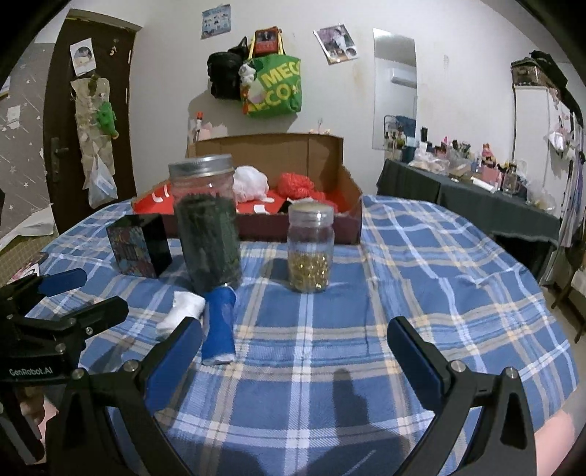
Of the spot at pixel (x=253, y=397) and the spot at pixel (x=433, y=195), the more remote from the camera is the spot at pixel (x=433, y=195).
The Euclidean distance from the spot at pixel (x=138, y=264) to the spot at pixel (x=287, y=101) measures 1159 mm.
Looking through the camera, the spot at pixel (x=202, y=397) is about 116 mm away.
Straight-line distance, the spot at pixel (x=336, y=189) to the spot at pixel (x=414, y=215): 181 mm.
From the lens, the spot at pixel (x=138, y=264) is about 218 mm away.
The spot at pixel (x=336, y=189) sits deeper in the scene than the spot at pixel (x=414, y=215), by 72 mm.
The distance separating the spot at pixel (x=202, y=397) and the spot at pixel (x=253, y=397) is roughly 34 mm.
